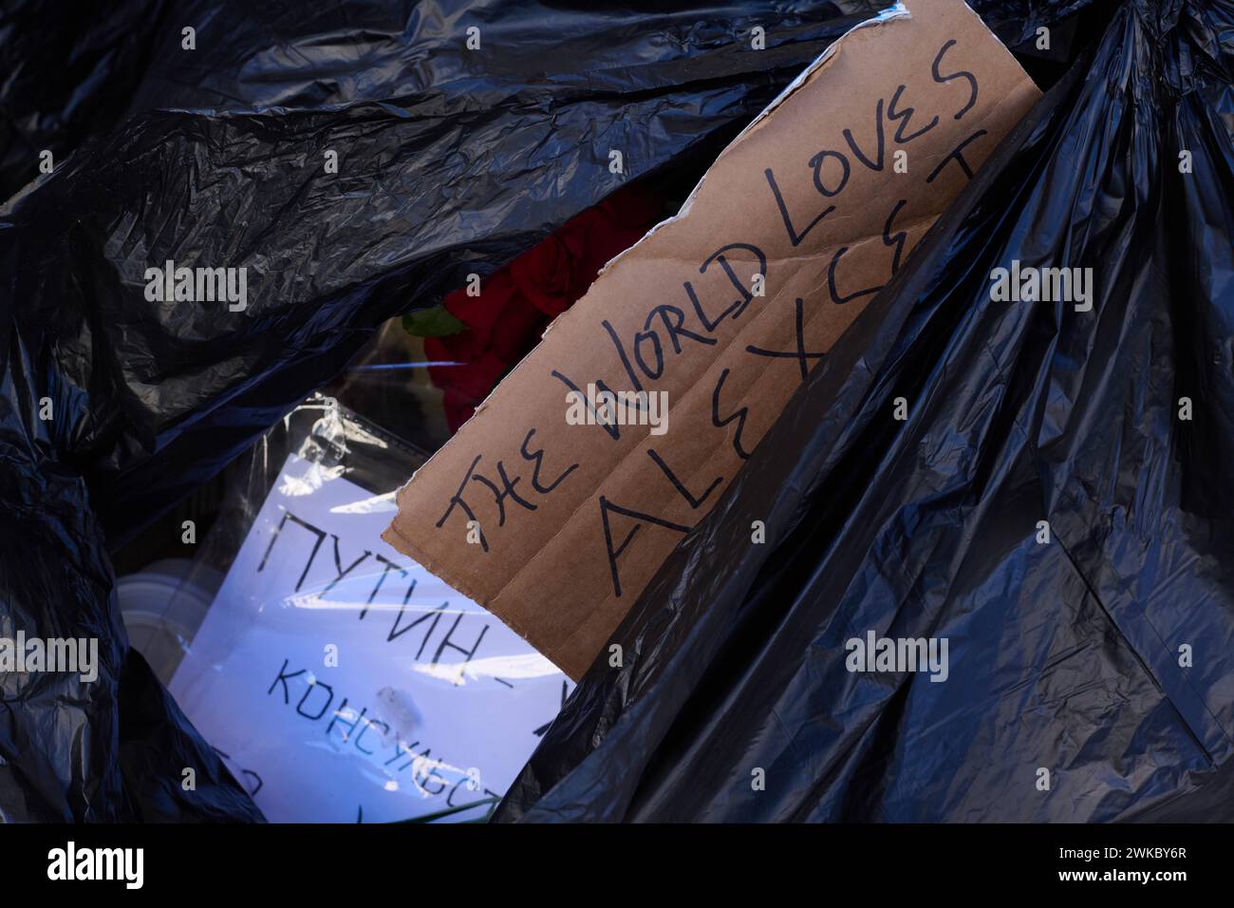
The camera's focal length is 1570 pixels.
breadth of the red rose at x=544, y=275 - 1.8 in.
